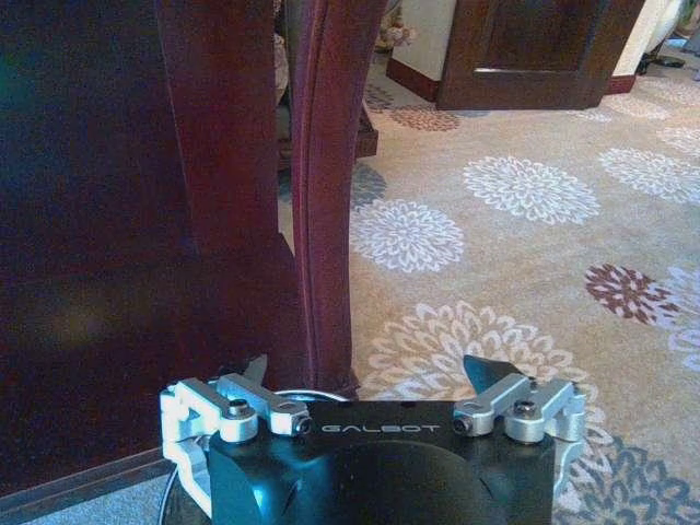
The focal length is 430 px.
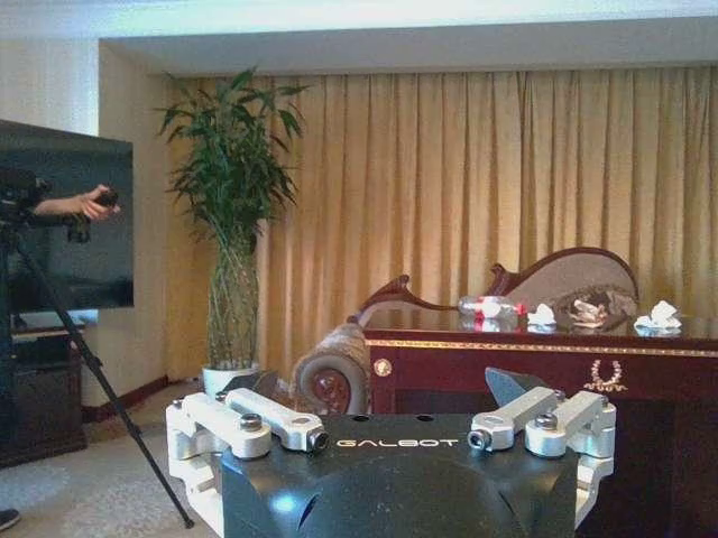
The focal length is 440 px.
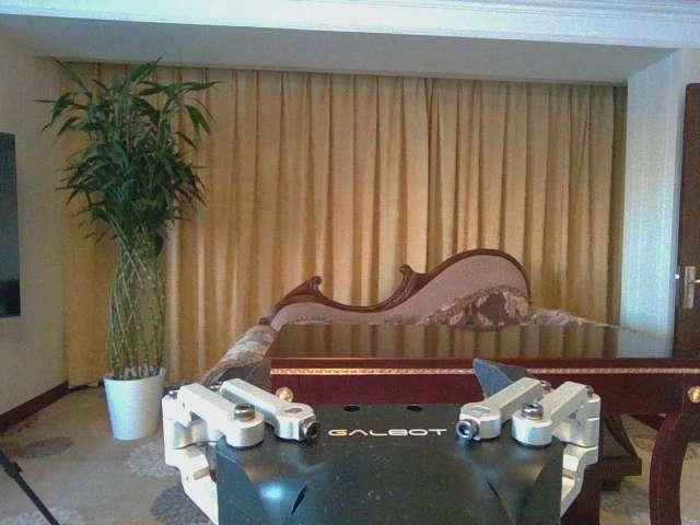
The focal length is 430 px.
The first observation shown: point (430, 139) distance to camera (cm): 164.0
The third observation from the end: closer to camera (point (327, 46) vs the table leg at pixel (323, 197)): point (327, 46)
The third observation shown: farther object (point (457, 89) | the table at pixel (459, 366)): point (457, 89)
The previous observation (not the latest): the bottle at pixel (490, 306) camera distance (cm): 132.1
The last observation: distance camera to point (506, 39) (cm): 241.3
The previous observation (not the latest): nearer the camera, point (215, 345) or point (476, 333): point (476, 333)
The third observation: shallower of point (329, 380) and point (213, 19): point (329, 380)
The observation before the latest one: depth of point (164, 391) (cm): 323.2
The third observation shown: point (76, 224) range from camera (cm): 302.4
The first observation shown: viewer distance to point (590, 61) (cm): 192.5
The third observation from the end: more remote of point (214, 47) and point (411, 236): point (411, 236)
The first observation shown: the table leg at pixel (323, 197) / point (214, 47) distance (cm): 37.0
